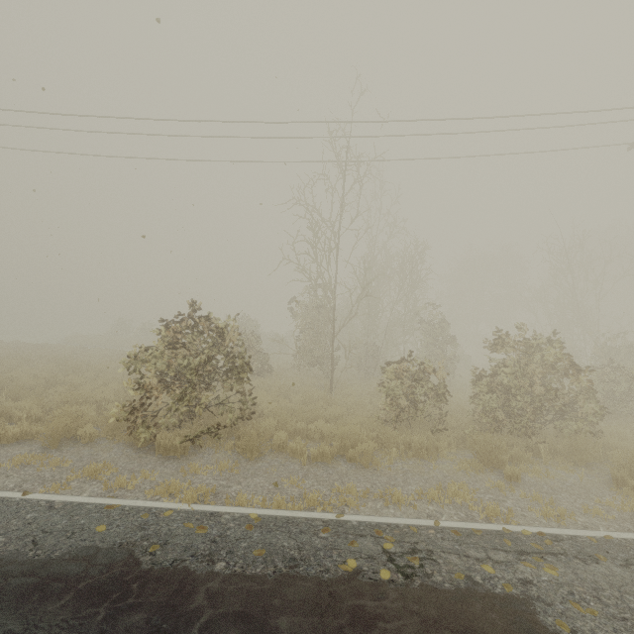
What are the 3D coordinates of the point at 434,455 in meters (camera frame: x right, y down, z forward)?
(2.79, 3.28, 7.52)

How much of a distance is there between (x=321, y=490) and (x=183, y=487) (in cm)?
244

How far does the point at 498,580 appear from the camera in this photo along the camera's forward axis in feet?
11.9

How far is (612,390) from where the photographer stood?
12023 mm

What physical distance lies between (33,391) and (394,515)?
12137 millimetres

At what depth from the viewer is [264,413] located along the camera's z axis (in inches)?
392

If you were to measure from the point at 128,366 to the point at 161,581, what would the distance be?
4.74 meters

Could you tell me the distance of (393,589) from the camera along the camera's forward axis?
133 inches

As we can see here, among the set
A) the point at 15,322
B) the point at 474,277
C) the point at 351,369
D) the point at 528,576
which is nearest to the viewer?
the point at 528,576

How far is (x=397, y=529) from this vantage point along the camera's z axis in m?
4.50

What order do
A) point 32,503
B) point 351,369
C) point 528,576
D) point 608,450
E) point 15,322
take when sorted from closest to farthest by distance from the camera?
point 528,576 → point 32,503 → point 608,450 → point 351,369 → point 15,322

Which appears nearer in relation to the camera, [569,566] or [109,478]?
[569,566]

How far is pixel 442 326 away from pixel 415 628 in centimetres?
1531

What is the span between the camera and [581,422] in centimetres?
857

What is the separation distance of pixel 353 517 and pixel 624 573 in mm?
3330

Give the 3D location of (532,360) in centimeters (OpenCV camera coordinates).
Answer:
(643, 129, 945)

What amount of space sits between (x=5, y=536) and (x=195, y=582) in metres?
2.56

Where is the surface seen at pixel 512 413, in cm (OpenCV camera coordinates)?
(553, 273, 895)

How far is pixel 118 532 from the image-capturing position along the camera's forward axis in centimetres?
404

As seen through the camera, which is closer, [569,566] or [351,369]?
[569,566]

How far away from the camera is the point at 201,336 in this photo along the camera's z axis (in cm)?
816
